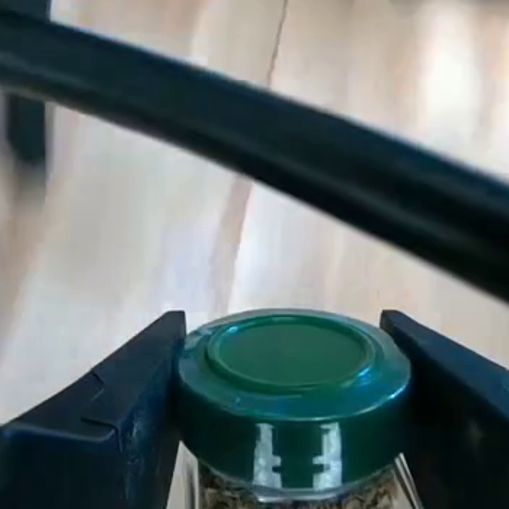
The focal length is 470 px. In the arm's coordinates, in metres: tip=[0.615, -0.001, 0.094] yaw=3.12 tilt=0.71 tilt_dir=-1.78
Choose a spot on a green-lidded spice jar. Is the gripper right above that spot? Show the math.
Green-lidded spice jar: pixel (293, 402)
Going straight down, the gripper lands at: (286, 331)
Error right in the picture ≈ -0.008 m
Error up in the picture ≈ -0.016 m
Picture right, in the arm's axes = (cos(yaw), sin(yaw)) = (cos(3.12), sin(3.12)) = (-1.000, 0.022)
Picture up, in the arm's axes = (-sin(yaw), cos(yaw)) = (-0.022, -1.000)
Move = error right × picture right + error up × picture up = -0.008 × (-1.000, 0.022) + (-0.016) × (-0.022, -1.000) = (0.008, 0.016) m
New position = tip + move = (0.615, -0.001) + (0.008, 0.016) = (0.623, 0.015) m
Length of the move = √(0.008² + 0.016²) = 0.018 m
Lined up (within 0.02 m)? 0.018 < 0.02, so yes
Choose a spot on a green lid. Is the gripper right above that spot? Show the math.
Green lid: pixel (204, 402)
Going straight down, the gripper lands at: (286, 331)
Error right in the picture ≈ -0.021 m
Error up in the picture ≈ -0.016 m
Picture right, in the arm's axes = (cos(yaw), sin(yaw)) = (cos(3.12), sin(3.12)) = (-1.000, 0.022)
Picture up, in the arm's axes = (-sin(yaw), cos(yaw)) = (-0.022, -1.000)
Move = error right × picture right + error up × picture up = -0.021 × (-1.000, 0.022) + (-0.016) × (-0.022, -1.000) = (0.021, 0.016) m
New position = tip + move = (0.615, -0.001) + (0.021, 0.016) = (0.636, 0.015) m
Length of the move = √(0.021² + 0.016²) = 0.026 m
Lined up (within 0.02 m)? 0.026 ≥ 0.02, so no
